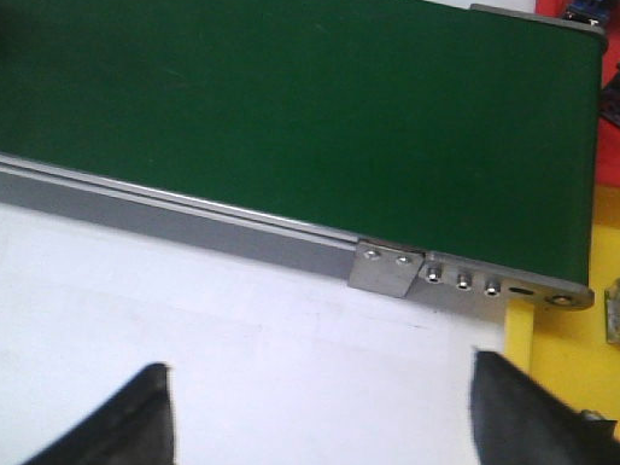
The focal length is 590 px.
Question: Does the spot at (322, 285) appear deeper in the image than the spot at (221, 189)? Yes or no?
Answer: yes

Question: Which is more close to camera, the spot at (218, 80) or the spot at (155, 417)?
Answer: the spot at (155, 417)

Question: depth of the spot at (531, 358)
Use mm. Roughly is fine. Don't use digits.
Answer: three hundred thirty-one millimetres

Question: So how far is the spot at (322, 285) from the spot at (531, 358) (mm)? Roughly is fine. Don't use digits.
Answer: one hundred twenty-four millimetres

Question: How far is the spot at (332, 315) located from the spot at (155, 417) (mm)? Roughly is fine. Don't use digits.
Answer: two hundred forty-four millimetres

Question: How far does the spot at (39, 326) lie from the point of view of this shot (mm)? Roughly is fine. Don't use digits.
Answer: three hundred thirty-three millimetres

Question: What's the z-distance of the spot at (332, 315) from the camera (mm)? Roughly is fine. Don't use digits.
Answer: three hundred forty millimetres

